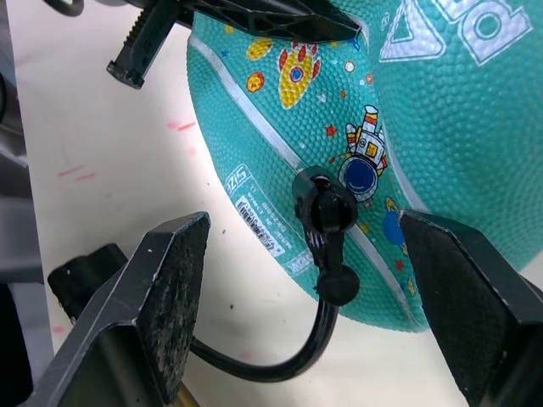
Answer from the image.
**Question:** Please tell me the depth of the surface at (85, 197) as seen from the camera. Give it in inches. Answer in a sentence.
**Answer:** Relative to the camera, the surface at (85, 197) sits at a depth of 10.2 inches.

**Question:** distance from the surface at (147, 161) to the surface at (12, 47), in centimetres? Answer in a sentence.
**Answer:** Measured in 3D, the distance from the surface at (147, 161) to the surface at (12, 47) is 20.3 centimetres.

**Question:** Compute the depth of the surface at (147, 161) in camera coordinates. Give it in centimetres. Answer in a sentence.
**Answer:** The surface at (147, 161) is at a depth of 26.0 centimetres.

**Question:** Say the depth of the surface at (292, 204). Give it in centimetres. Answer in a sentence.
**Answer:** Relative to the camera, the surface at (292, 204) sits at a depth of 14.0 centimetres.

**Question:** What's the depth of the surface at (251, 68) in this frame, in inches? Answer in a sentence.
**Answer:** From where the picture was taken, the surface at (251, 68) is about 5.7 inches away.

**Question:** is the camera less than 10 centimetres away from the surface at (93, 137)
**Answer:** Nope

